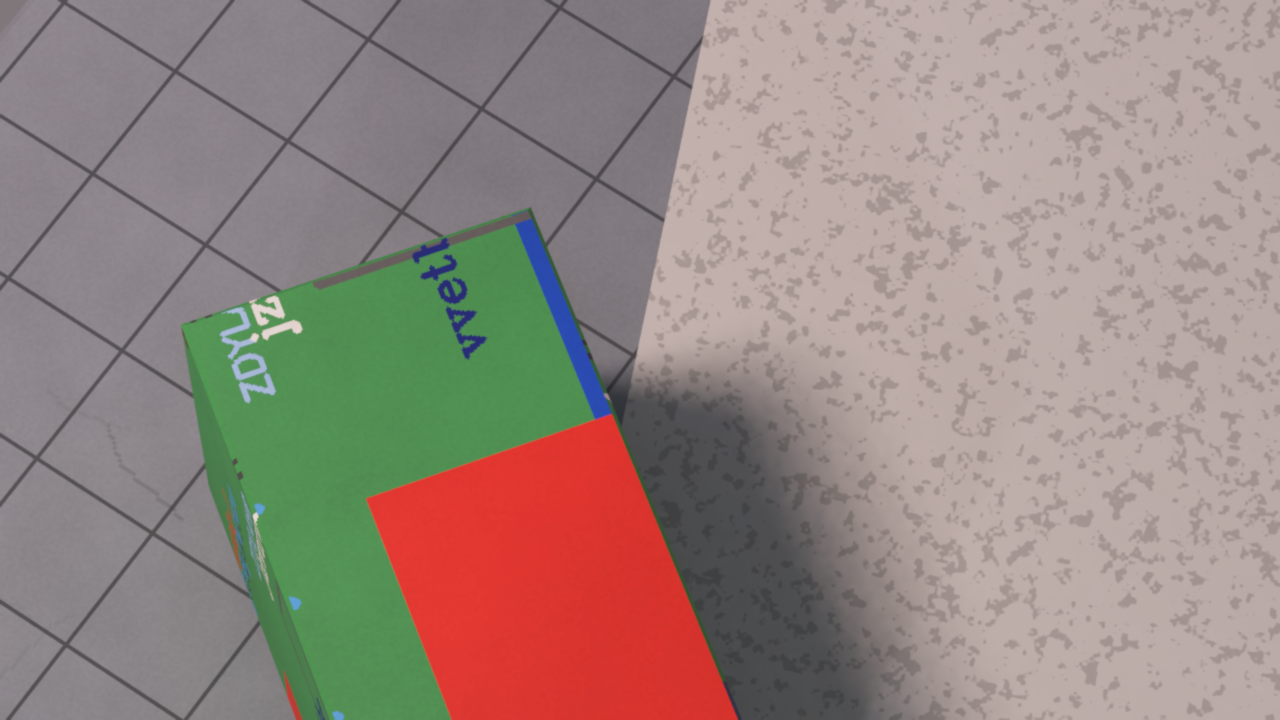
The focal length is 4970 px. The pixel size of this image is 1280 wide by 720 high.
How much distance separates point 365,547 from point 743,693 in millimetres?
103

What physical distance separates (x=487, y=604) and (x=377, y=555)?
0.070 ft

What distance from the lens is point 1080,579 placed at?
950 mm

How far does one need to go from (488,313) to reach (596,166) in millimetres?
104

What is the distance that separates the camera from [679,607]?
86.4cm

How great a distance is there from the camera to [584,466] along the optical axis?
2.871ft

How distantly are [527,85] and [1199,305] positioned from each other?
0.140m

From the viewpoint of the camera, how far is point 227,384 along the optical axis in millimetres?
881

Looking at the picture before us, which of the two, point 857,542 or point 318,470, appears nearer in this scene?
point 318,470

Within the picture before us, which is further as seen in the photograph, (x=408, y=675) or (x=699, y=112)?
(x=699, y=112)

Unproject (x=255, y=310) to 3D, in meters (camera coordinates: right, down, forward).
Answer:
(-0.069, -0.009, 0.887)

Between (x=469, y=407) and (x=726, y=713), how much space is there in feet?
0.239

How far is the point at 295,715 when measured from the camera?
933 mm

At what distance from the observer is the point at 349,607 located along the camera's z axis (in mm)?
864

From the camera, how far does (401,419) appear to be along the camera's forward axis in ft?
2.881

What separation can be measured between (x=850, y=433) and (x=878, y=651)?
4.5 centimetres

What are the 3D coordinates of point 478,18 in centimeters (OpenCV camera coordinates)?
(-3.2, -6.9, 99.8)

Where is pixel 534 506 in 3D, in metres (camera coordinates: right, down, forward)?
(-0.019, 0.026, 0.872)

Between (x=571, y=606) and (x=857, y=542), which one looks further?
(x=857, y=542)

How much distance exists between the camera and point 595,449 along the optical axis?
0.876m

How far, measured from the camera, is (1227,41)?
998 mm
